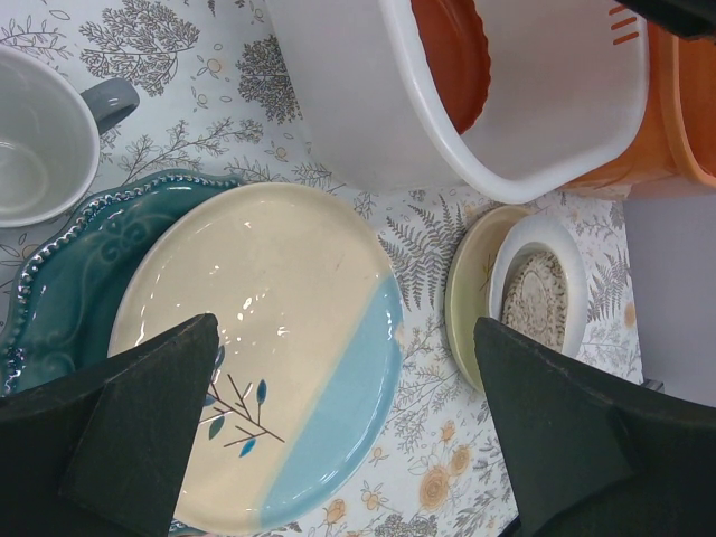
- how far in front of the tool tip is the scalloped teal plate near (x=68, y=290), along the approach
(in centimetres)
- 4.1cm
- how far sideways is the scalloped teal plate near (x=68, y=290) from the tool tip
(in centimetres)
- 13.0cm left
